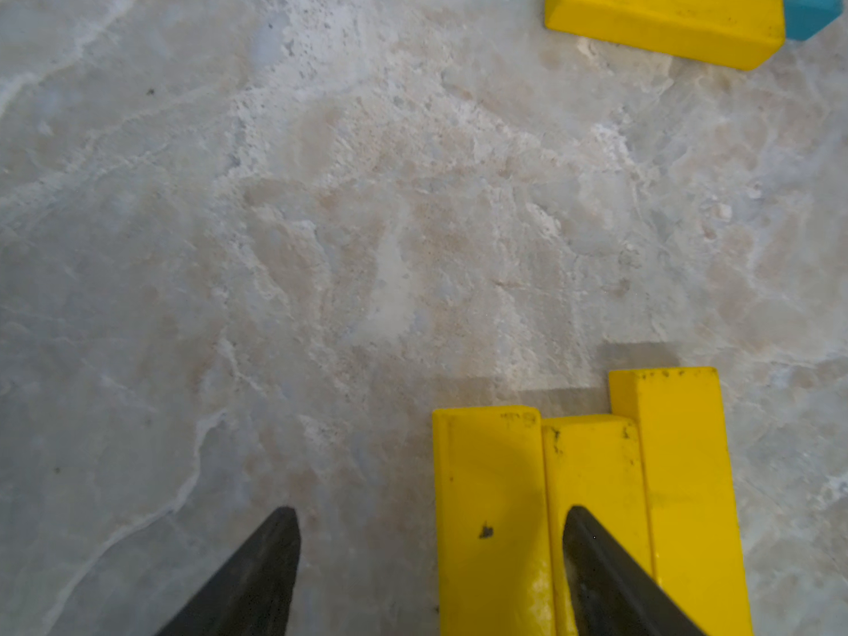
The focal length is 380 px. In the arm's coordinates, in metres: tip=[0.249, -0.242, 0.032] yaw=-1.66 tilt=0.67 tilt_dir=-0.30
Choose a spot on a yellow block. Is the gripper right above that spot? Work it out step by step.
Yellow block: at (487, 442)
Where the gripper would land: (421, 495)
Error right in the picture ≈ 0.017 m
Error up in the picture ≈ 0.017 m
Picture right, in the arm's axes = (cos(yaw), sin(yaw)) = (cos(-1.66), sin(-1.66)) = (-0.089, -0.996)
Picture up, in the arm's axes = (-sin(yaw), cos(yaw)) = (0.996, -0.089)
Move = error right × picture right + error up × picture up = 0.017 × (-0.089, -0.996) + 0.017 × (0.996, -0.089) = (0.015, -0.018) m
Target = tip + move = (0.249, -0.242) + (0.015, -0.018) = (0.264, -0.260) m
Length of the move = √(0.015² + (-0.018)²) = 0.023 m
Lined up (within 0.02 m)? 0.023 ≥ 0.02, so no
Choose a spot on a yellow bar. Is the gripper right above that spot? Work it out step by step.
Yellow bar: at (670, 399)
Where the gripper would land: (421, 495)
Error right in the picture ≈ 0.075 m
Error up in the picture ≈ 0.027 m
Picture right, in the arm's axes = (cos(yaw), sin(yaw)) = (cos(-1.66), sin(-1.66)) = (-0.089, -0.996)
Picture up, in the arm's axes = (-sin(yaw), cos(yaw)) = (0.996, -0.089)
Move = error right × picture right + error up × picture up = 0.075 × (-0.089, -0.996) + 0.027 × (0.996, -0.089) = (0.020, -0.077) m
Target = tip + move = (0.249, -0.242) + (0.020, -0.077) = (0.269, -0.319) m
Length of the move = √(0.020² + (-0.077)²) = 0.080 m
Lined up (within 0.02 m)? 0.080 ≥ 0.02, so no
